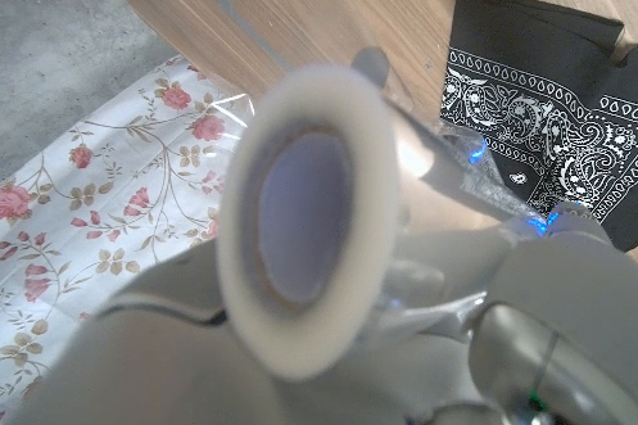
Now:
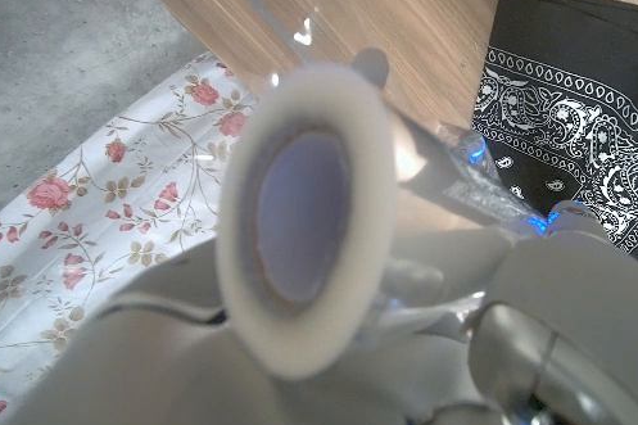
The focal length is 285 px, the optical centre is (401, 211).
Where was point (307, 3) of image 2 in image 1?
[277, 6]
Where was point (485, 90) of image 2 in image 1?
[450, 89]
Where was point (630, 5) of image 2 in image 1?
[569, 10]
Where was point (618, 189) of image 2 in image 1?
[573, 179]
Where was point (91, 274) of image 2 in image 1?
[56, 284]
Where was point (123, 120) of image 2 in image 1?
[89, 124]
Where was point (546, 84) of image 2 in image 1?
[503, 82]
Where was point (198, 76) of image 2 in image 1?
[168, 79]
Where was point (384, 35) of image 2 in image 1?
[353, 37]
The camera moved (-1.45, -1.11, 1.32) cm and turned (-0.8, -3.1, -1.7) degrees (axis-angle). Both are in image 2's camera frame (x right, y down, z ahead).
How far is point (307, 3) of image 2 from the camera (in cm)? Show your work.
Same point in image 1: (277, 6)
Lens distortion: small, but non-square pixels can throw off triangulation
Estimated depth ≈ 37.3 cm
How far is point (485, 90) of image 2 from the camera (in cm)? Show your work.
Same point in image 1: (450, 89)
Lens distortion: small, but non-square pixels can throw off triangulation
Estimated depth ≈ 31.9 cm
